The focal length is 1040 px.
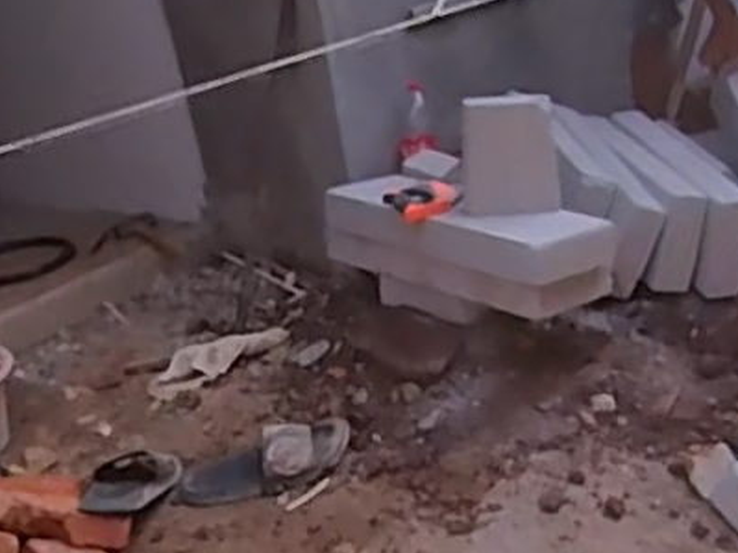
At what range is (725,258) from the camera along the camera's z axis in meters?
1.838

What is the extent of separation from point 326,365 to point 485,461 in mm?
424

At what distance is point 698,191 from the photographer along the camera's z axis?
184.7 centimetres

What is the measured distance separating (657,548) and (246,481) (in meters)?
0.676

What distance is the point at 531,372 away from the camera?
5.751ft

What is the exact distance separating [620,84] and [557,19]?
0.777ft

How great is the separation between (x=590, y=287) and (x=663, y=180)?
32.7 cm

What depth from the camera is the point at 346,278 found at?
2155 millimetres

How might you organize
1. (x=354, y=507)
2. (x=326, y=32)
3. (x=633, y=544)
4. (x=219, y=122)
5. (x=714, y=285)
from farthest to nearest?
(x=219, y=122), (x=326, y=32), (x=714, y=285), (x=354, y=507), (x=633, y=544)

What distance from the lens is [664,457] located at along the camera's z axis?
1561 mm

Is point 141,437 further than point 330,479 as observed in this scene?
Yes

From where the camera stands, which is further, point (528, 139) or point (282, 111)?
point (282, 111)

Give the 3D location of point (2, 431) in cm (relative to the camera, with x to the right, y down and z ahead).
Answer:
(-66.0, 28.3, 193.0)

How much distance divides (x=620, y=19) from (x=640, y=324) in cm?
80.5

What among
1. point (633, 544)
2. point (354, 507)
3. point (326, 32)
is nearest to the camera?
point (633, 544)

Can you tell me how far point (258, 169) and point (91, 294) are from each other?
47.2 cm

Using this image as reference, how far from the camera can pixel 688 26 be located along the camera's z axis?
8.321ft

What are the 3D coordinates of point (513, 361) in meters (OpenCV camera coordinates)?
(0.250, 0.147, 1.776)

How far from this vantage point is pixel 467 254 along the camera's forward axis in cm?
177.1

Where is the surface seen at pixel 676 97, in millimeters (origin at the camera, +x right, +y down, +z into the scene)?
(786, -459, 2627)

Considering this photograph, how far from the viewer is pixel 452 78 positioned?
88.29 inches

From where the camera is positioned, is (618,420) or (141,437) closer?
(618,420)

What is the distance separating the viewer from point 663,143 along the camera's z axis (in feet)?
6.773
